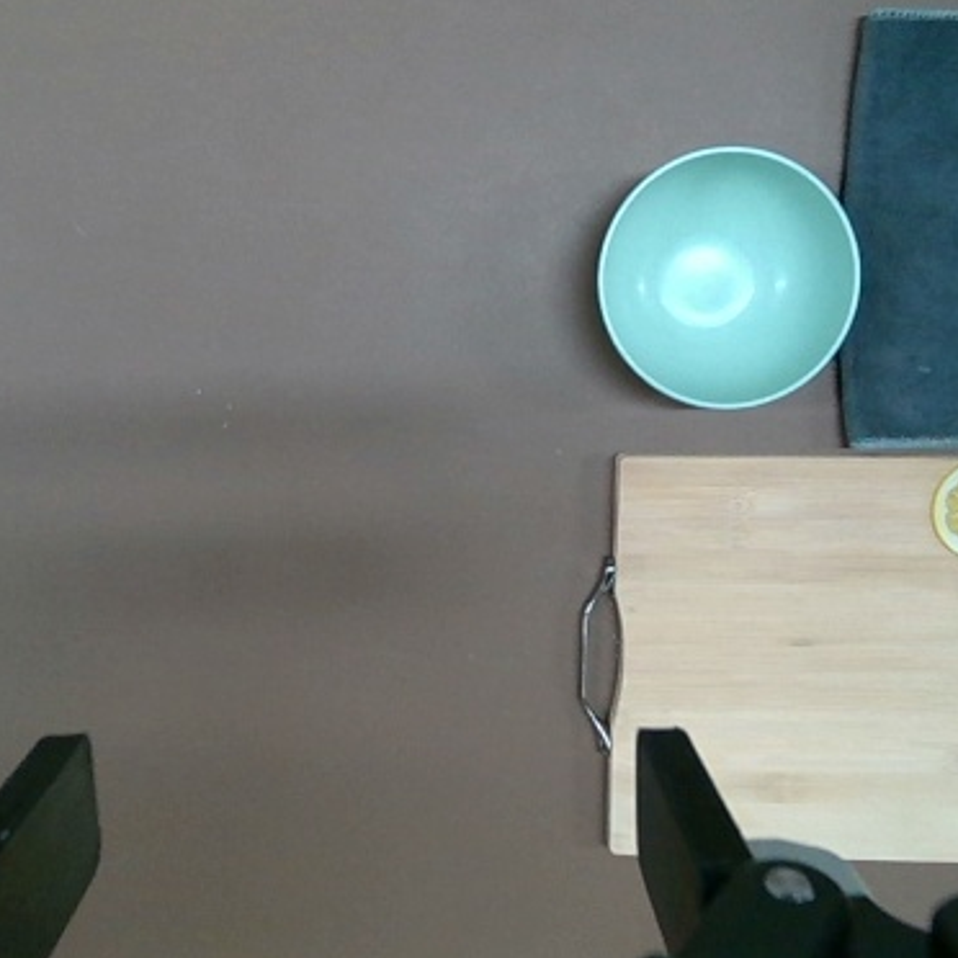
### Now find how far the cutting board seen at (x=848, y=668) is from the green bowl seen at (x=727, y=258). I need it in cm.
24.4 cm

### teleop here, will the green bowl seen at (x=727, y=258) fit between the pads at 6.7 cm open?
no

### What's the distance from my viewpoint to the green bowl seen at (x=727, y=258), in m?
0.546 m

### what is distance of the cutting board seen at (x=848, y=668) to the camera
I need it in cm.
56.6 cm

